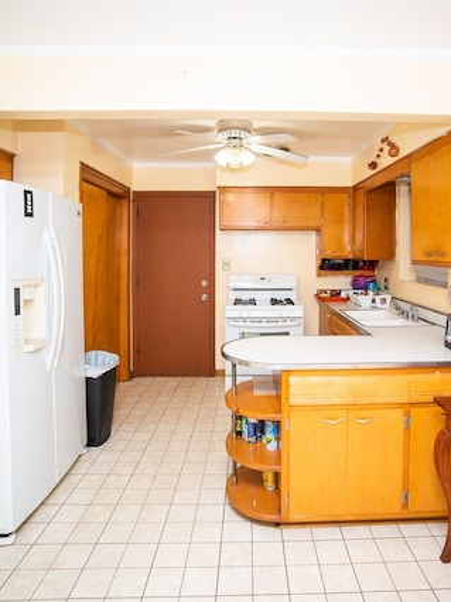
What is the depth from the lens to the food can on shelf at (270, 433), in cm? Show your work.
Edge pixels: (270, 420), (270, 450)
True size across the line of sight ≈ 16.0 cm
Size in pixels = 450 − 420 = 30 px
Focal length ≈ 440 px
Distance = focal length × true size ÷ size in pixels = 440 × 16.0 ÷ 30 = 234.7 cm
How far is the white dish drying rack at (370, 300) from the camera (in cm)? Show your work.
Edge pixels: (349, 300), (391, 300)
True size across the line of sight ≈ 37.6 cm
Size in pixels = 391 − 349 = 42 px
Distance = focal length × true size ÷ size in pixels = 440 × 37.6 ÷ 42 = 393.9 cm
